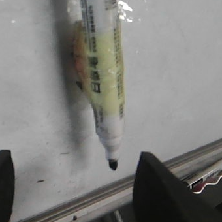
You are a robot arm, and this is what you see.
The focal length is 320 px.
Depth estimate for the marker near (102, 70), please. I'd say 5.8 inches.
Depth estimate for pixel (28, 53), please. I'd say 5.4 inches.
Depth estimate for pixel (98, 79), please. I'd say 5.9 inches.
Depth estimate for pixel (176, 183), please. I'd say 3.7 inches.
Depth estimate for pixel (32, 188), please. I'd say 6.7 inches.
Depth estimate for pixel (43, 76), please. I'd say 5.8 inches.
